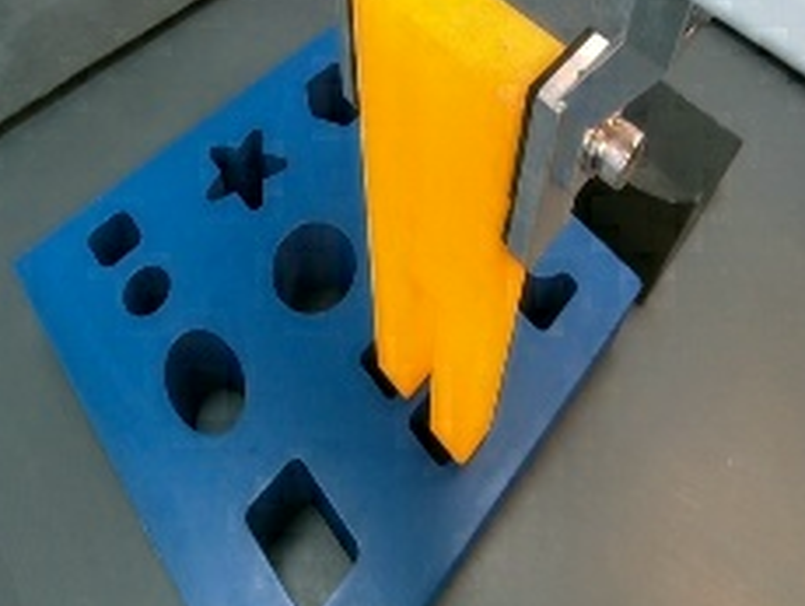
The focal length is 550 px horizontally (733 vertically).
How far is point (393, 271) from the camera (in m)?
0.178
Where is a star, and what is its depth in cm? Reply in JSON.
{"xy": [243, 169], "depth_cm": 31.7}
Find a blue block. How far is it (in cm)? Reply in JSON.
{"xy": [232, 267], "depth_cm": 27.2}
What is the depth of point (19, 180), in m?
0.355
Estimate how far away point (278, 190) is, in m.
0.294
